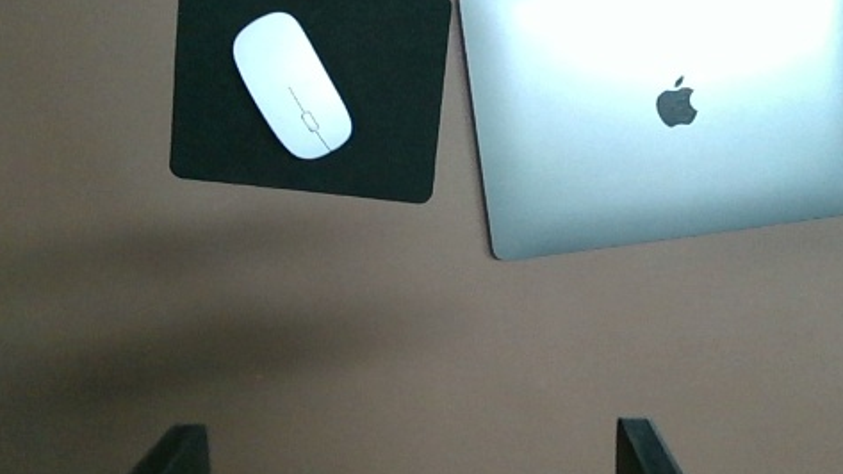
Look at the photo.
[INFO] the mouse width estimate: 0.056 metres
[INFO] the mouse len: 0.113 metres
